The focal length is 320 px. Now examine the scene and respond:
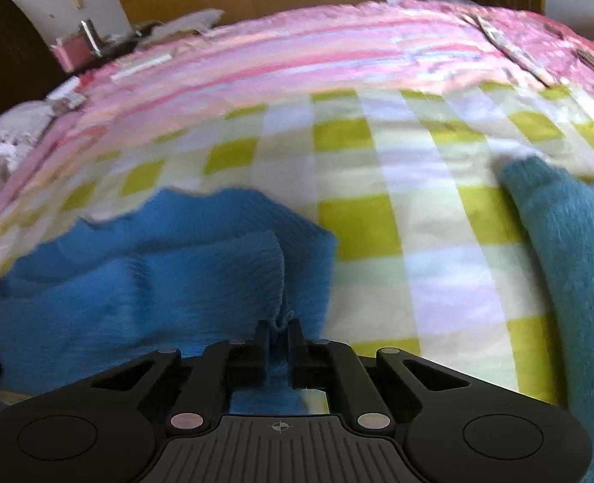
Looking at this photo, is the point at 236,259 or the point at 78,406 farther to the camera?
the point at 236,259

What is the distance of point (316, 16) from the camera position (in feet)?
2.41

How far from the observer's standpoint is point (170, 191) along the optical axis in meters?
0.28

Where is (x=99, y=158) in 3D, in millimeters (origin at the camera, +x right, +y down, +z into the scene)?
(-308, -134, 421)

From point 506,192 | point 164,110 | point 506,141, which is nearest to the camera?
point 506,192

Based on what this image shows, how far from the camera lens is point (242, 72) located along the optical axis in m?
0.50

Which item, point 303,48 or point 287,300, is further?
point 303,48

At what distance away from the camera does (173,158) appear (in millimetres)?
341

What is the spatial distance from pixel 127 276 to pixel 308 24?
29.79 inches

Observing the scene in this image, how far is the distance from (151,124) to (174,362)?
1.579ft

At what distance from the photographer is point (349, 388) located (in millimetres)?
68

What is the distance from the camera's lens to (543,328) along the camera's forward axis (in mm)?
147

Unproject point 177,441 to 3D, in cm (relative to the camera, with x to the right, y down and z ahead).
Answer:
(-2.2, 3.7, 4.7)

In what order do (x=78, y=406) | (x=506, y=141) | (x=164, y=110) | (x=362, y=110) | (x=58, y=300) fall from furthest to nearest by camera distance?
(x=164, y=110) → (x=362, y=110) → (x=506, y=141) → (x=58, y=300) → (x=78, y=406)

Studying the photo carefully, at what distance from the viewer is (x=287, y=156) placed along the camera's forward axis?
11.24 inches

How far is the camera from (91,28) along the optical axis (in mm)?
952

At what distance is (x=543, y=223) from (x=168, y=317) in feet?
0.77

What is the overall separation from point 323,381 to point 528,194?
0.630ft

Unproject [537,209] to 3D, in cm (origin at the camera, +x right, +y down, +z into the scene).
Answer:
(15.8, -2.2, 16.5)

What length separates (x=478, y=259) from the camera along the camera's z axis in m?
0.19

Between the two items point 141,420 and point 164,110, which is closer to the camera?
point 141,420

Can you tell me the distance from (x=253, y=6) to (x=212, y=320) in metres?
2.08

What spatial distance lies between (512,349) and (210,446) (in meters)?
0.17
